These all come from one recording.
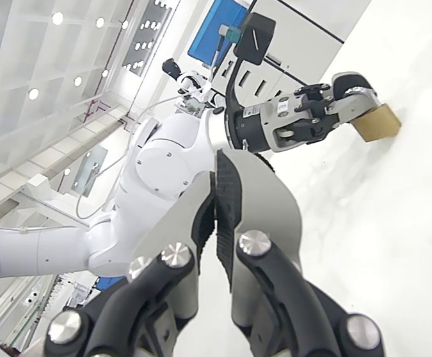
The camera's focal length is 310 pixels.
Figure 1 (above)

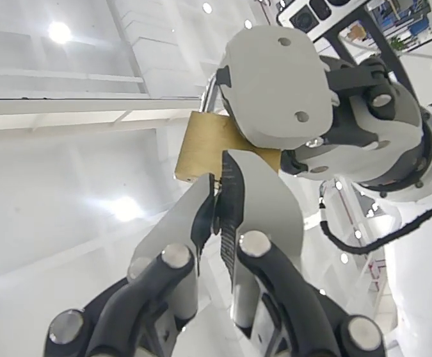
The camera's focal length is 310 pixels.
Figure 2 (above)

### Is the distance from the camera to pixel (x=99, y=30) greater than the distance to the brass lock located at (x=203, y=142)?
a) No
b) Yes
b

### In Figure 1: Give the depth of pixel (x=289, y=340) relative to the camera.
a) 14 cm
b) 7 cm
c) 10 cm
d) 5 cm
b

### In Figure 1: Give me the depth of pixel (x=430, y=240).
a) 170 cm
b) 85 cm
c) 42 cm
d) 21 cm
d

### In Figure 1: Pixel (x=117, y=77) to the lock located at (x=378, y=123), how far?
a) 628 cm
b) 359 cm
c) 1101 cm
a

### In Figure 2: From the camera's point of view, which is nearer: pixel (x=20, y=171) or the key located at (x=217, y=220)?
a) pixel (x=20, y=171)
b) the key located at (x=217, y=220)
b

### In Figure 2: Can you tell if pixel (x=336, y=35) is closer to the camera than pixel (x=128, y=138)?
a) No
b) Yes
b

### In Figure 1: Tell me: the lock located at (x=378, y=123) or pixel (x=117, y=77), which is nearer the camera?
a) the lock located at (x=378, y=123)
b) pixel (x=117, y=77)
a

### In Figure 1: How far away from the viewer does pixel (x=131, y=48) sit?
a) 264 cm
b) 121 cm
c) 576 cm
c

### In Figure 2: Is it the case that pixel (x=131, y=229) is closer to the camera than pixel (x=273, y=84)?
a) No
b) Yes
a

